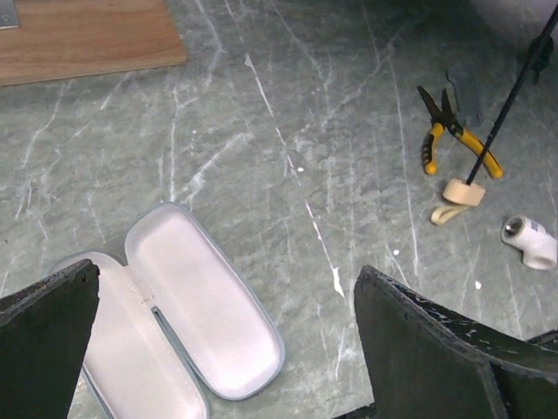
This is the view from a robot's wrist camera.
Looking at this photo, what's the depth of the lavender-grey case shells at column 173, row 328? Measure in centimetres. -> about 37.7 cm
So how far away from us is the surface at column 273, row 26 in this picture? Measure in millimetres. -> about 597 mm
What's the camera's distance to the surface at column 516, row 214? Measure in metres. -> about 0.585 m
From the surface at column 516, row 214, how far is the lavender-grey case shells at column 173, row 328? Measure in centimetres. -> about 46.3 cm
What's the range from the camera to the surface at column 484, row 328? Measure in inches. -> about 4.0 in
